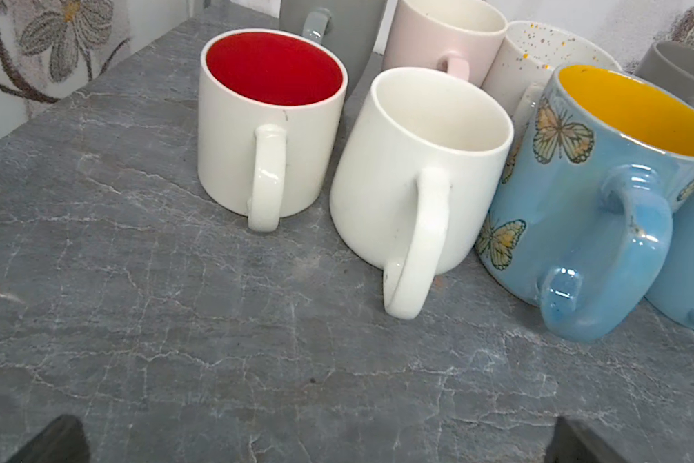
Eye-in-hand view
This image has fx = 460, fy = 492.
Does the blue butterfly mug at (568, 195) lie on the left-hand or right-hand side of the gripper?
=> right
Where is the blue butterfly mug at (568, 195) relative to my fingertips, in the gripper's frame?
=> right 12.5 cm / down 2.5 cm / forward 13.9 cm
